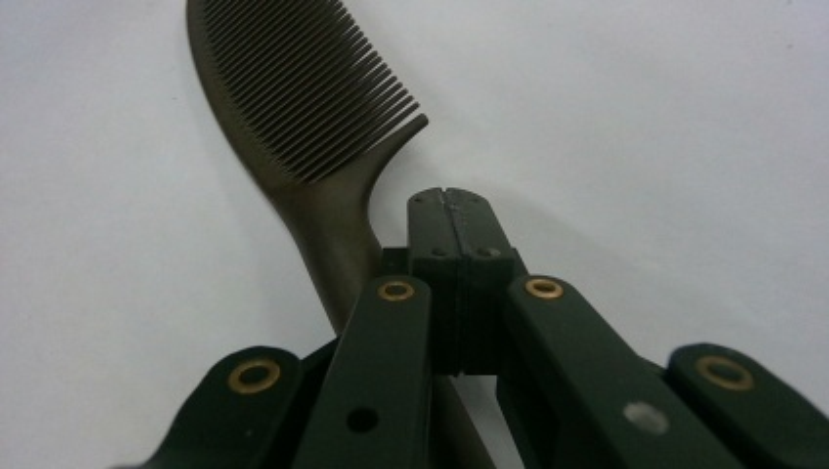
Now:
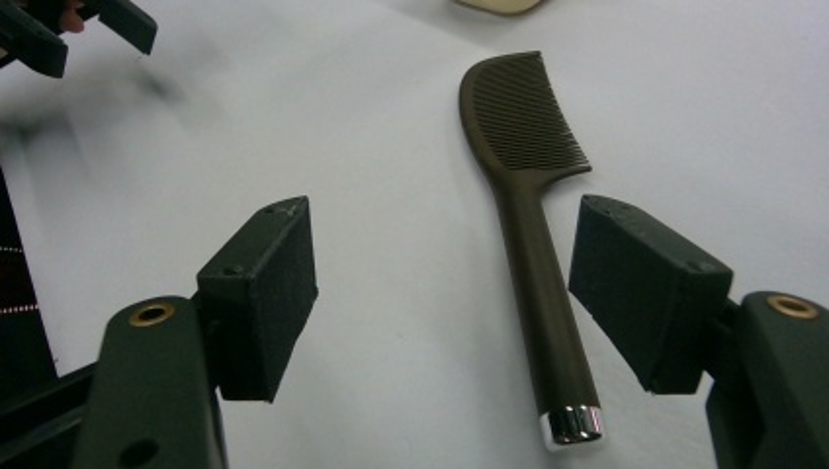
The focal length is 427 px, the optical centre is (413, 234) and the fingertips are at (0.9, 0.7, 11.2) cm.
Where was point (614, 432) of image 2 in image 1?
out of view
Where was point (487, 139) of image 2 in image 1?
[260, 140]
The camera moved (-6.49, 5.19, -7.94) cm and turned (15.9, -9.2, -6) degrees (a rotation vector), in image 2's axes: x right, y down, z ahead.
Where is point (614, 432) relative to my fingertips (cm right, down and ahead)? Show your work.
Same point in image 1: out of view, so can't triangulate
Depth ≈ 13.7 cm
Right of the camera ≈ 6.5 cm
Down from the camera ≈ 6.5 cm
Offset = (right, down, depth) − fingertips = (6.5, 6.5, 13.7) − (0.9, 0.7, 11.2) = (5.6, 5.8, 2.5) cm
Between the fingers? no
